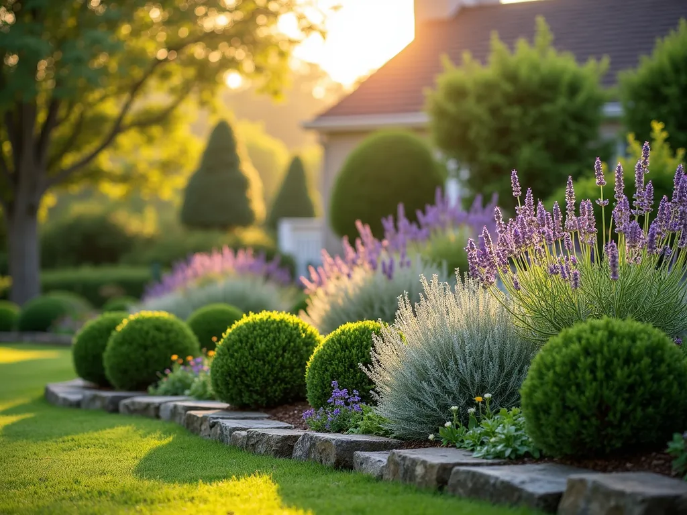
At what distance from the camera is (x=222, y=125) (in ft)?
86.1

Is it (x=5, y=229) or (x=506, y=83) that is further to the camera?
(x=5, y=229)

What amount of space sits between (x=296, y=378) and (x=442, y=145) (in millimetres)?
7632

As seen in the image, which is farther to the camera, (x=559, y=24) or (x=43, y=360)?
(x=559, y=24)

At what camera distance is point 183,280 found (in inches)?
495

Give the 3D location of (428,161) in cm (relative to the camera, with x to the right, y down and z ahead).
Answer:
(143, -163, 1374)

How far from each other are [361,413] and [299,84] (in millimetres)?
70742

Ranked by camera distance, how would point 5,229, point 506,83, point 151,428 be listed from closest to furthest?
point 151,428, point 506,83, point 5,229

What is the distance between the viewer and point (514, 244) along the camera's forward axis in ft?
15.7

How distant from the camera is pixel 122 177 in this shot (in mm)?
21312

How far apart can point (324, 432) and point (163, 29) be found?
15.1 m

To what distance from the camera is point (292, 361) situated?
6234 millimetres

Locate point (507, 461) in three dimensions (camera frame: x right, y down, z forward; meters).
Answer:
(0.82, 1.02, 4.08)

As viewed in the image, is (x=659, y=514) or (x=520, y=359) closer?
(x=659, y=514)

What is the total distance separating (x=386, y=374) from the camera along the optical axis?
4.86 metres

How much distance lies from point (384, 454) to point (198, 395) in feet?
10.1

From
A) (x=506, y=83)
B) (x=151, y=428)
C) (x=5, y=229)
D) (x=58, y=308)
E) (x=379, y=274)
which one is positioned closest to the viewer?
(x=151, y=428)

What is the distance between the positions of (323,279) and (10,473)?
3.64 m

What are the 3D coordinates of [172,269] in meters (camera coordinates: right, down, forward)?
(-4.59, 0.33, 21.77)

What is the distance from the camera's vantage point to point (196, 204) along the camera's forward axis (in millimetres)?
26219

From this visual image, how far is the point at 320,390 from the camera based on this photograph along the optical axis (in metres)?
5.51

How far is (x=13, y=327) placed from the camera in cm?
1722

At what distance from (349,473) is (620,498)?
1.76 meters
